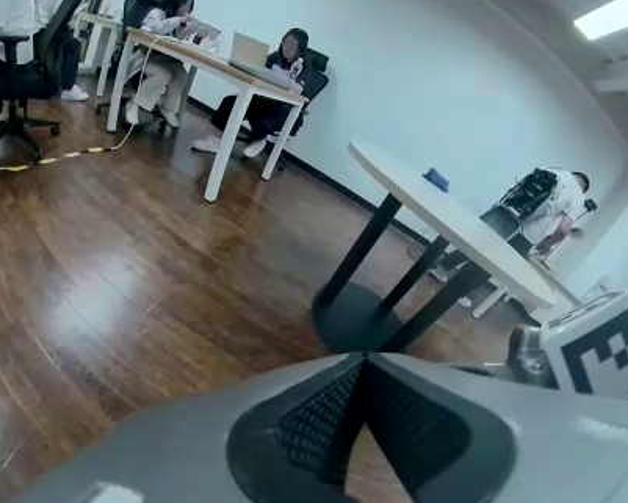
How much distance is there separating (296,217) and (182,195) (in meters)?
0.746

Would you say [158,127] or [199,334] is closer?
[199,334]

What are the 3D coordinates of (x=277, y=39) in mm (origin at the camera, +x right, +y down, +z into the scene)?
(-469, -2113, 1943)

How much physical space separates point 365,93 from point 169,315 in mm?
2289

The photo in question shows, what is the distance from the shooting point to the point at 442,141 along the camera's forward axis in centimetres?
191.0

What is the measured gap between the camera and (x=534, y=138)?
153.9 centimetres

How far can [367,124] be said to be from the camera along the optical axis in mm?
2083

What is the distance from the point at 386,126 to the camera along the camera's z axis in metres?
2.032

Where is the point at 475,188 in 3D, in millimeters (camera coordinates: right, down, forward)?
(1607, -645, 1982)

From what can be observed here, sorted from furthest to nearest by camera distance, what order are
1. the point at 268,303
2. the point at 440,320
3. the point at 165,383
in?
1. the point at 440,320
2. the point at 268,303
3. the point at 165,383

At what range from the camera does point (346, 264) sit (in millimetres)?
1016

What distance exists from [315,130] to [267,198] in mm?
1064

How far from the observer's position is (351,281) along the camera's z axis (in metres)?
1.397

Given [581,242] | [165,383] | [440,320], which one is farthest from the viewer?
[581,242]

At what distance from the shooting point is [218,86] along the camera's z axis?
7.747 feet

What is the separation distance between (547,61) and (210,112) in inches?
143.27

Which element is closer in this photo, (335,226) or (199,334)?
(199,334)

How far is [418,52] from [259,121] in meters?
1.580

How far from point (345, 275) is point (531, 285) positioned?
727mm

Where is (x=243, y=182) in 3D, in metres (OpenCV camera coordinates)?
(-0.526, -0.499, 1.721)

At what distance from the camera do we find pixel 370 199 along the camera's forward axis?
2.409 m

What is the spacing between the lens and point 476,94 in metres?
1.598

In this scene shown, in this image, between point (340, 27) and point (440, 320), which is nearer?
point (440, 320)
